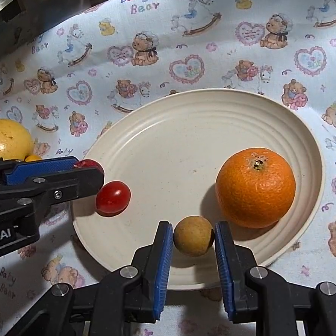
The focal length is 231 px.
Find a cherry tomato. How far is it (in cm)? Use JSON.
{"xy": [113, 198], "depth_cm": 16.5}
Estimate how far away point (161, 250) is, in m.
0.09
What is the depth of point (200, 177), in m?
0.18
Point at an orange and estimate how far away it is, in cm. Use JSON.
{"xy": [255, 188], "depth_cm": 12.2}
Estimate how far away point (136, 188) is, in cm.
18.9
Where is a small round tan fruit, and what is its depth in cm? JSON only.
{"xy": [192, 235], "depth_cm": 11.7}
